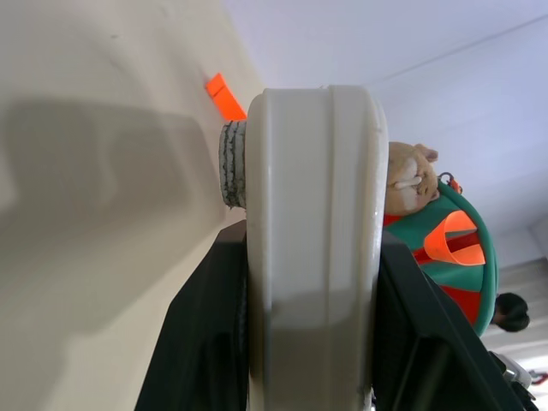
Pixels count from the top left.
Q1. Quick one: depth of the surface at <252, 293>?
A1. approx. 6.9 centimetres

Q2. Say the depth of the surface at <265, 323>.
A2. approx. 6.8 centimetres

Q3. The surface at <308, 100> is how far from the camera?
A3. approx. 6.7 centimetres

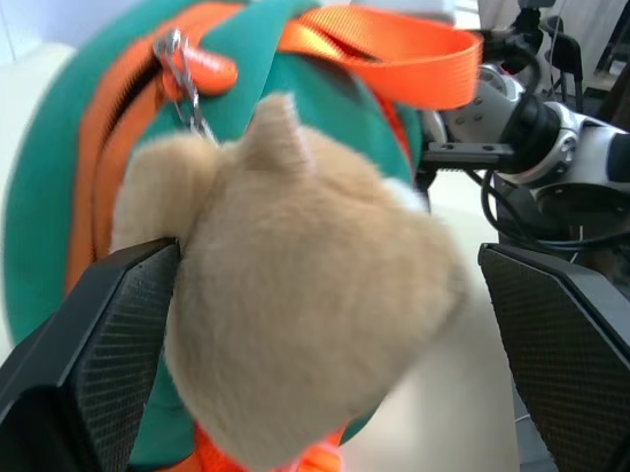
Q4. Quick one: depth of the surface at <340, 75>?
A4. approx. 15.7 centimetres

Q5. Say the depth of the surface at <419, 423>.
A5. approx. 27.7 centimetres

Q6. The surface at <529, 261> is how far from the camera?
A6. approx. 8.6 centimetres

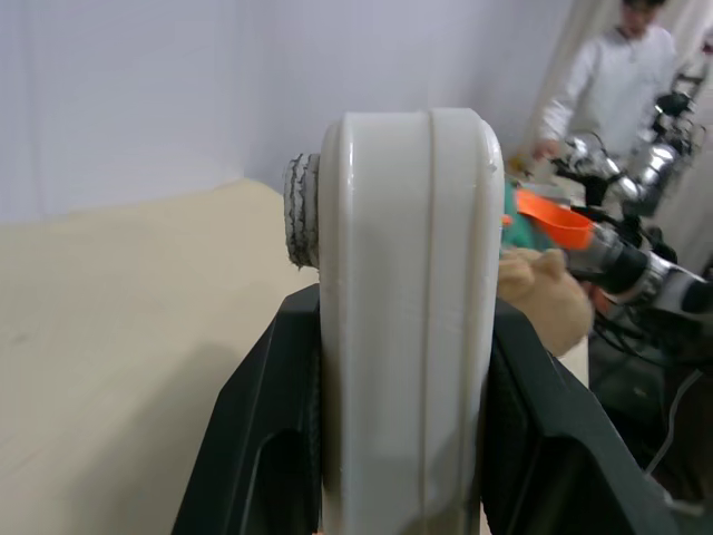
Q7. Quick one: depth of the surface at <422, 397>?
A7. approx. 6.6 centimetres

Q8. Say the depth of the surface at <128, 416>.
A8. approx. 31.1 centimetres

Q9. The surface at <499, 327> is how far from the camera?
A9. approx. 7.2 centimetres

